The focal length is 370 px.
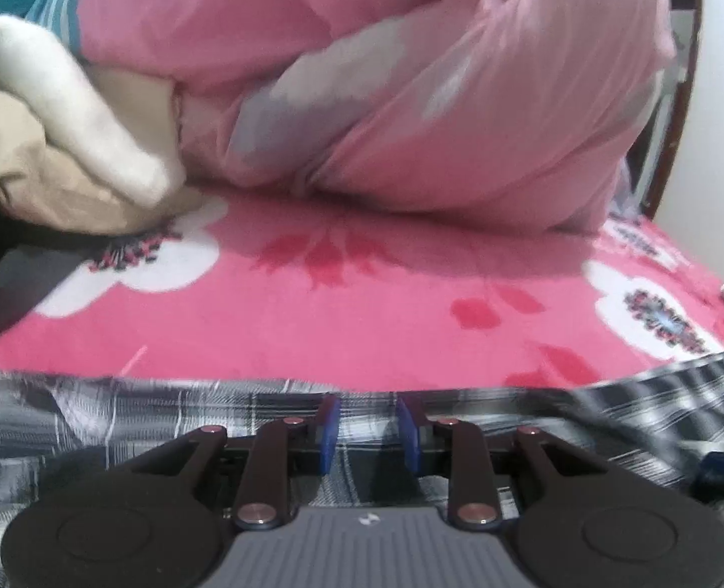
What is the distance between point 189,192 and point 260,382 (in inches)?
10.59

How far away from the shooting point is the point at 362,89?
0.875 feet

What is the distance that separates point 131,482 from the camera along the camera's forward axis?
0.059 m

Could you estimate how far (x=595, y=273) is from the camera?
407mm

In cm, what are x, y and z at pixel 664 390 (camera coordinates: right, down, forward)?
(23.0, 7.0, 20.8)

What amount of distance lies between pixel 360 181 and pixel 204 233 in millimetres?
156

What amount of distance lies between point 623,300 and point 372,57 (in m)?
0.369

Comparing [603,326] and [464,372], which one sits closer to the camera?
[464,372]

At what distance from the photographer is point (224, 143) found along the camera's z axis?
342 mm

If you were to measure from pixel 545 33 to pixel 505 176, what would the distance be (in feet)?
0.491

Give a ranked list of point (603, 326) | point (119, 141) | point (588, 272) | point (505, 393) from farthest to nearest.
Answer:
point (588, 272) > point (603, 326) > point (119, 141) > point (505, 393)

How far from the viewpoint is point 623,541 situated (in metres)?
0.040

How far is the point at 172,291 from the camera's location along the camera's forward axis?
24.3cm

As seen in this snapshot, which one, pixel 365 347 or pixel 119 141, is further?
pixel 119 141

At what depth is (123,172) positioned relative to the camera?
0.854ft

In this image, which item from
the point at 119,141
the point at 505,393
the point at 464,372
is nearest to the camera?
the point at 505,393

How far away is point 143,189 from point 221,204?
115mm

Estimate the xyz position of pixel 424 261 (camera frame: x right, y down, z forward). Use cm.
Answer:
(5.8, -3.1, 34.4)

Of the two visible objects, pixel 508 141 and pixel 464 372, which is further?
pixel 508 141

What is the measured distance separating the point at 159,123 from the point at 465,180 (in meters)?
0.335

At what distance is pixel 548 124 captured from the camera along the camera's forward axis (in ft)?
0.899

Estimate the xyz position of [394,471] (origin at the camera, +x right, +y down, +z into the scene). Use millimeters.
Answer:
(13, 68, 133)

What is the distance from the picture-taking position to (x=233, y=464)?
8.5 cm
